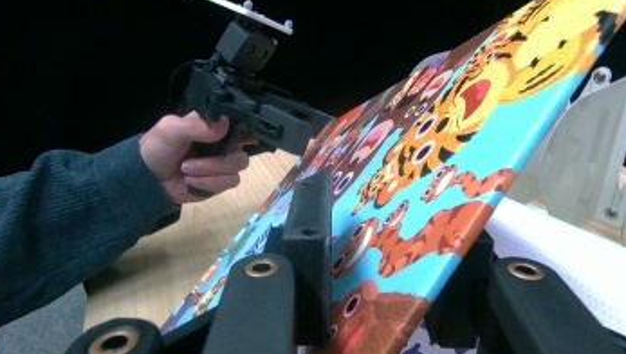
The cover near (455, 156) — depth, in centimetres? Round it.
9 centimetres
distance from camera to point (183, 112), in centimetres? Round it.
34 centimetres
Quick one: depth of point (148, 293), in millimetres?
382 millimetres
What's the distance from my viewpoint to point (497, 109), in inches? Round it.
3 inches
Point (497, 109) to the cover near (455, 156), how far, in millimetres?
14 millimetres
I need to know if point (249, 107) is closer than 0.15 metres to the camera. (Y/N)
N
